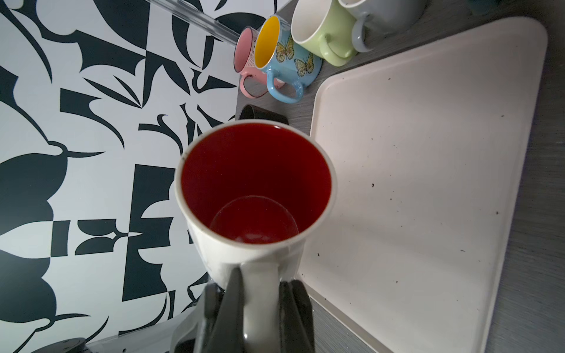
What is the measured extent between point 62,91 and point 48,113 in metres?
0.062

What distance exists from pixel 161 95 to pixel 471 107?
73.6cm

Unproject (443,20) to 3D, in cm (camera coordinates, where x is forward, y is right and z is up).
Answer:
(24.5, 21.6, 18.3)

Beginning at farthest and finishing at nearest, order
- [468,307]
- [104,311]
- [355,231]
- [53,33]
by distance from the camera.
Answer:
[104,311], [53,33], [355,231], [468,307]

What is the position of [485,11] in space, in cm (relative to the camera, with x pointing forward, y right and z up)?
(21.5, 23.4, 16.9)

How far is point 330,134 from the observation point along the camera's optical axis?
36.9 centimetres

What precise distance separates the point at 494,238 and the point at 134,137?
0.789 m

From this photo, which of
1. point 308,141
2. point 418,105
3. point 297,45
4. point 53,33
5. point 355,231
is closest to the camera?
point 308,141

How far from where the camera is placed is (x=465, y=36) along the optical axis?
0.727ft

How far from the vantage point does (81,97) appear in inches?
21.16

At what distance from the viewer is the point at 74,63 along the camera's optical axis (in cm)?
52.2

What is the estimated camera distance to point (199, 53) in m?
0.690

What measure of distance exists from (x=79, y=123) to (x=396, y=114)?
750 millimetres

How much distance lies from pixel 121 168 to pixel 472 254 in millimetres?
784

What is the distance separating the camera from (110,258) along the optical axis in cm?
61.9

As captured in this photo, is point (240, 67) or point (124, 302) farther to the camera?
point (124, 302)

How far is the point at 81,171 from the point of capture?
556mm

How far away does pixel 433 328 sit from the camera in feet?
0.753

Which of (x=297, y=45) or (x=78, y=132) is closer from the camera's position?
(x=297, y=45)

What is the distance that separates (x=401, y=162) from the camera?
26.9 cm

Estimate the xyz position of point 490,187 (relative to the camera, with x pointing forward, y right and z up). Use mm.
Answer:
(201, 225, -9)

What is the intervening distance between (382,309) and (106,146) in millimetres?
751
